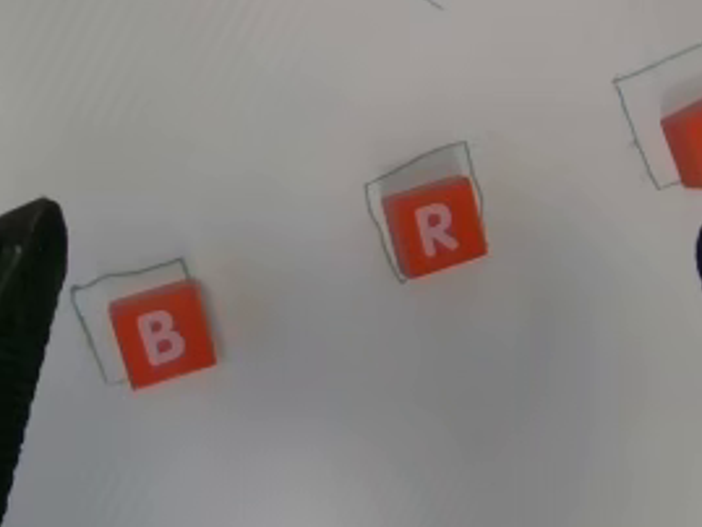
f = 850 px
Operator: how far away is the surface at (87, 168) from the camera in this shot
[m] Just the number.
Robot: 0.279
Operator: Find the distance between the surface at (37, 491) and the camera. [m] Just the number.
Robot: 0.287
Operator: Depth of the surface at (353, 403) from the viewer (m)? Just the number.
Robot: 0.314
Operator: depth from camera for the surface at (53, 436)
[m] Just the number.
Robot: 0.287
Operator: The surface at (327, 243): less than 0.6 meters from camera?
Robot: Yes
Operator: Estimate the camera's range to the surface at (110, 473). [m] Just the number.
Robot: 0.293
